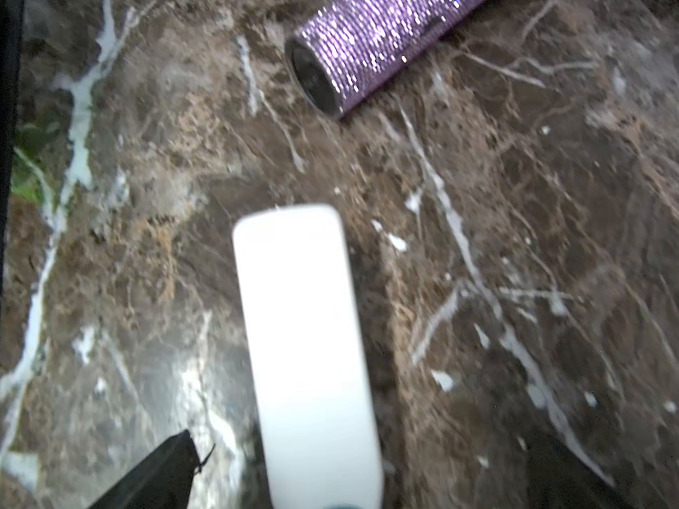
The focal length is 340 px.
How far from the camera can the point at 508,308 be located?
0.14m

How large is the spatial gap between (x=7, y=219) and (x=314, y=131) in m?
0.14

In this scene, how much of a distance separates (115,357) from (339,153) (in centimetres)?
12.1

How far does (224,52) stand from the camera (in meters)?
0.18

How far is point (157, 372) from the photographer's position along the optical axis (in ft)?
0.44

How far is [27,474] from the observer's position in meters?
0.12

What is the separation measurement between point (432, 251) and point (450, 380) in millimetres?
49

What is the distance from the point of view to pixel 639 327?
0.447 feet

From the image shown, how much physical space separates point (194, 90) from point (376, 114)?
0.301ft

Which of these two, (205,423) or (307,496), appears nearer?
(307,496)

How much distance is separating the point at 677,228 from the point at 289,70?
19.1cm

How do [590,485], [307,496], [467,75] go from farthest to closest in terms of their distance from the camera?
1. [467,75]
2. [307,496]
3. [590,485]

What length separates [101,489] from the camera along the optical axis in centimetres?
12.3

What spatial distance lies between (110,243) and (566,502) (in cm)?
17.5

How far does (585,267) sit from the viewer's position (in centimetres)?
14.4

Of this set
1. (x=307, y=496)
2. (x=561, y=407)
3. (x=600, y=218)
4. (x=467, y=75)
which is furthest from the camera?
(x=467, y=75)

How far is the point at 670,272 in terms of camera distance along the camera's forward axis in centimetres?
14.3

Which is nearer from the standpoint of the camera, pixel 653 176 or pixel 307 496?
pixel 307 496

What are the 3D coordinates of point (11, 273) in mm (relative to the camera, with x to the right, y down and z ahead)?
(-135, 7, 148)

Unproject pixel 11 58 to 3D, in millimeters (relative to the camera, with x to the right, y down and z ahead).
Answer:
(-167, -93, 181)

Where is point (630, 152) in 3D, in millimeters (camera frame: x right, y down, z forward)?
(141, -46, 161)

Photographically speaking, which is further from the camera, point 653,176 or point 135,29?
point 135,29

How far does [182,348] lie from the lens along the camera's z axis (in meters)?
0.14
